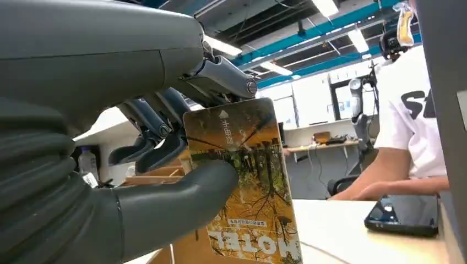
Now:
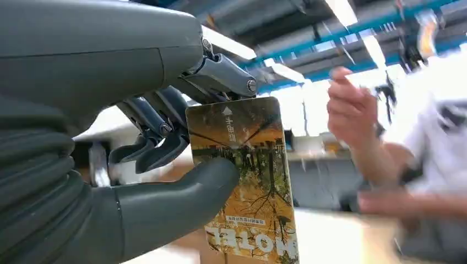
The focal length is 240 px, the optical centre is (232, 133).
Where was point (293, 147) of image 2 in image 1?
[285, 141]
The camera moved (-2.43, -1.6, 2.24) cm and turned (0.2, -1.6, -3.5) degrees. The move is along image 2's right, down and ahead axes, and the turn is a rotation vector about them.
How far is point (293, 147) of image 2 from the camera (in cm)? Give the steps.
Same point in image 1: (285, 141)
Lens distortion: small
Without the rotation = (285, 141) rotated by (-0.2, 1.6, 3.5) degrees = (291, 145)
Parallax in x = 291 - 293 = -2 px, too small to triangulate
Depth by eye ≈ 311.0 cm
